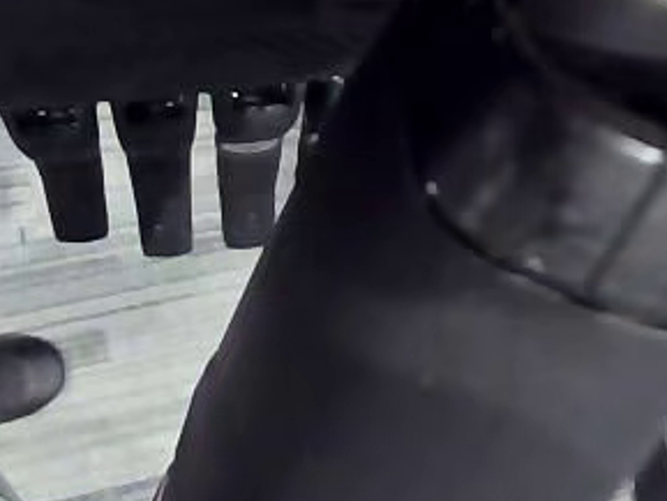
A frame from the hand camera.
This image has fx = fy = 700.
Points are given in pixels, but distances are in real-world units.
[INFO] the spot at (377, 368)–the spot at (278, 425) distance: 1.2 cm.
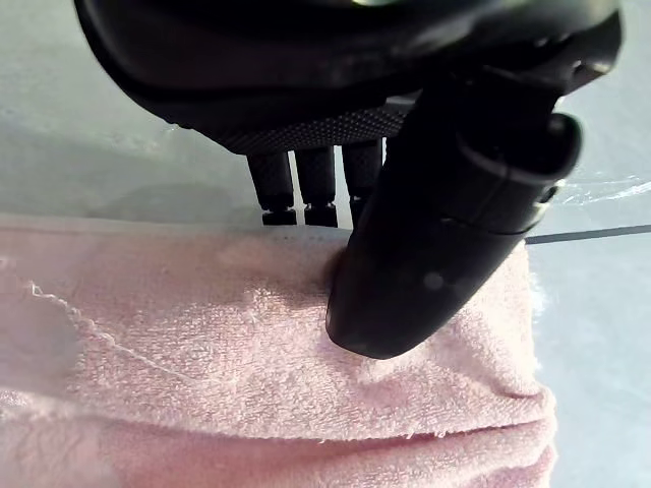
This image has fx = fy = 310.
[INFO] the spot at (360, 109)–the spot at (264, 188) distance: 6.5 cm.
